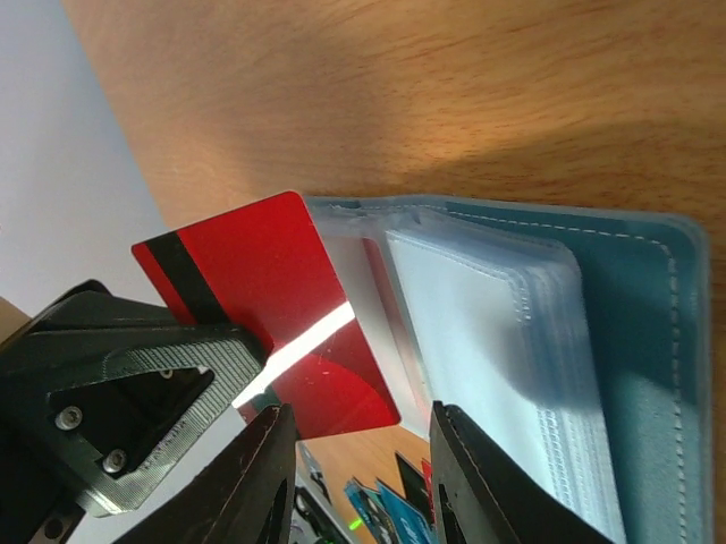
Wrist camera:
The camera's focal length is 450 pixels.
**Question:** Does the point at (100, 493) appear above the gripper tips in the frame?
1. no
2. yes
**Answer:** 1. no

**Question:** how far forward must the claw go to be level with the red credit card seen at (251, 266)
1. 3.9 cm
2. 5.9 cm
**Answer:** 1. 3.9 cm

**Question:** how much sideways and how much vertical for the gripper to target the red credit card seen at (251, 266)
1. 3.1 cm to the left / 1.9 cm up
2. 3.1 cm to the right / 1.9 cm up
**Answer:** 1. 3.1 cm to the left / 1.9 cm up

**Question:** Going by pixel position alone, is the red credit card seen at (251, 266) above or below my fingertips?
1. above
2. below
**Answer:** 1. above

